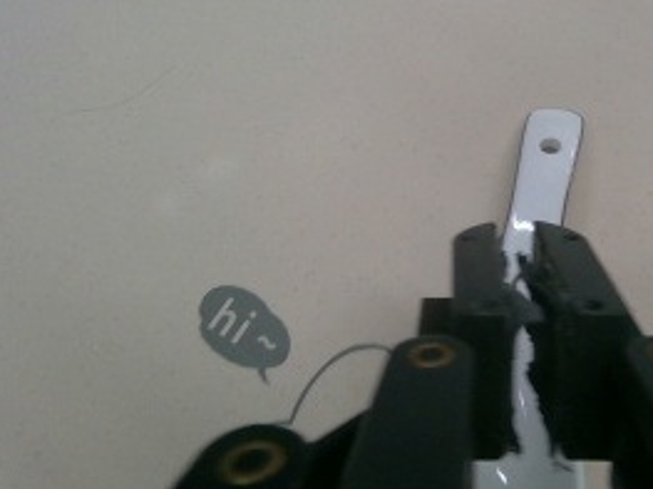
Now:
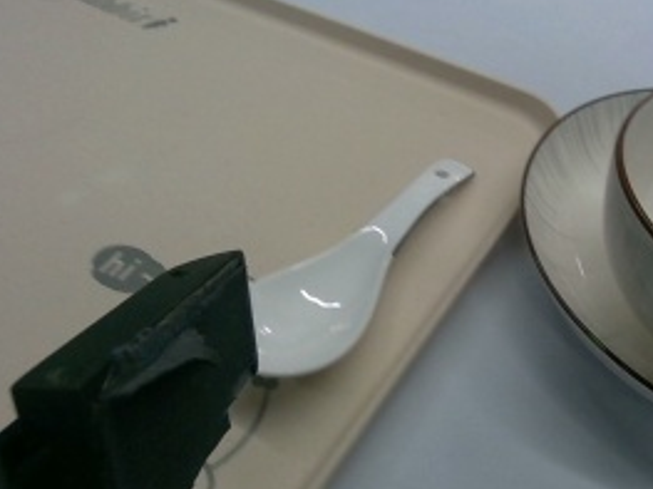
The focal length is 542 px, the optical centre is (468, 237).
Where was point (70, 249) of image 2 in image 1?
[174, 289]
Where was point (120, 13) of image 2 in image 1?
out of view
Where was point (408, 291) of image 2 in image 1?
hidden
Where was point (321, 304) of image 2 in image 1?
hidden
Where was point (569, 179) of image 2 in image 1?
out of view
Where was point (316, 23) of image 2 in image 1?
out of view
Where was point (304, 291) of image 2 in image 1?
hidden
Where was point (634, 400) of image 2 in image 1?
out of view
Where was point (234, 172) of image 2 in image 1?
[366, 165]
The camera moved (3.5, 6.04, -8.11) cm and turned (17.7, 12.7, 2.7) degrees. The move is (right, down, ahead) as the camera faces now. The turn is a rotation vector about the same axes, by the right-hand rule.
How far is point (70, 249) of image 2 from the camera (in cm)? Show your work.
Match in image 1: (174, 289)
Lens distortion: small
Corrected for the turn = (174, 289) rotated by (-17.7, -12.7, -2.7) degrees = (-40, 518)
Disparity in y = 518 - 249 = 269 px
Pixels from centre = 518 - 237 = 281 px
Depth = (focal length * move down - pixels from centre * move ahead) / disparity = (542 * 6.04 - 281 * (-8.11)) / 269 = (3273.68 - (-2278.91)) / 269 = 5552.59 / 269 = 20.6 cm
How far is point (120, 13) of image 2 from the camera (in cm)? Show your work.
Match in image 1: out of view, so can't triangulate
Depth by eye ~ 32.4 cm
